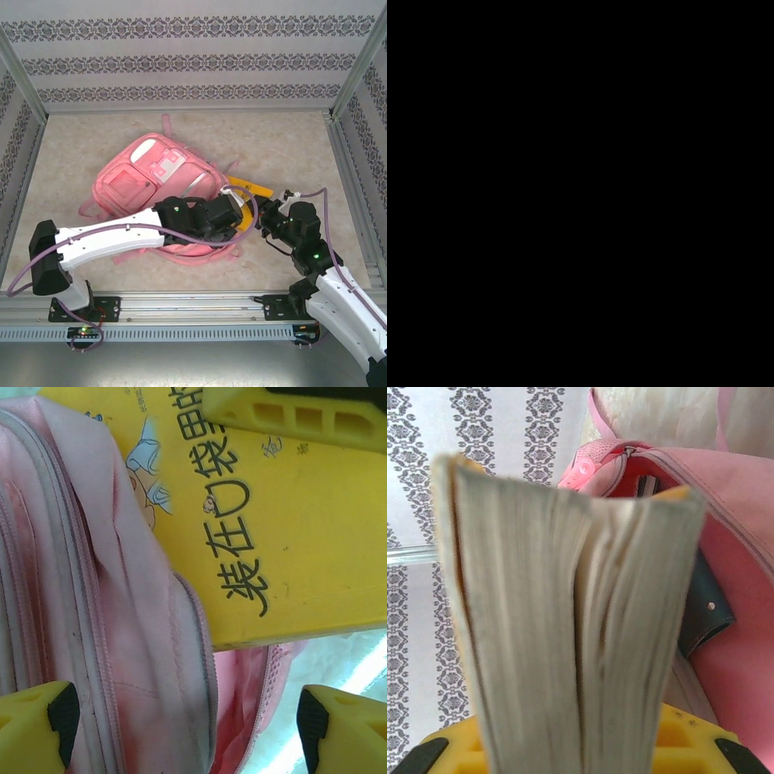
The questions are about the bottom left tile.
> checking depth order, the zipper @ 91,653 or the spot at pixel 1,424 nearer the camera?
zipper @ 91,653
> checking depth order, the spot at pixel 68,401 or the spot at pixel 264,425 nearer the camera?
spot at pixel 264,425
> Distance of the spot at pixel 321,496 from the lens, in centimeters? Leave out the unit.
9.3
